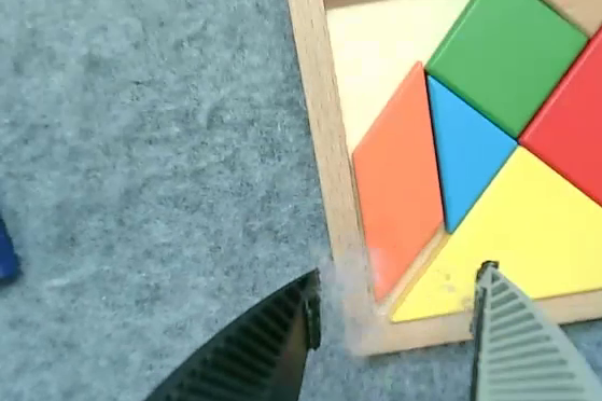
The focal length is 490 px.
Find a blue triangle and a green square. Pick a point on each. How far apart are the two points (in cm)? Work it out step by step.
Blue triangle: pixel (472, 148), depth ~ 14.8 cm
Green square: pixel (508, 49), depth ~ 14.4 cm
Difference in the image plane ~ 3.0 cm
Depth difference = 14.8 - 14.4 = 0.4 cm
Total distance = sqrt(difference in the image plane**2 + depth difference**2) = sqrt(3.0**2 + 0.4**2) = 3.0 cm
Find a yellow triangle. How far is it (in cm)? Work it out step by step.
Position in the image: (556, 243)
Edges: (512, 153), (536, 298)
Apparent size = sqrt((536 - 512)**2 + (298 - 153)**2) = 147 px
Physical size ~ 4.7 cm
Depth = focal length * physical size / apparent size = 490 * 4.7 / 147 = 15.7 cm
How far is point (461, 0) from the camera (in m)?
0.148
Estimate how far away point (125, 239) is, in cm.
15.8
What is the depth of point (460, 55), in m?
0.144
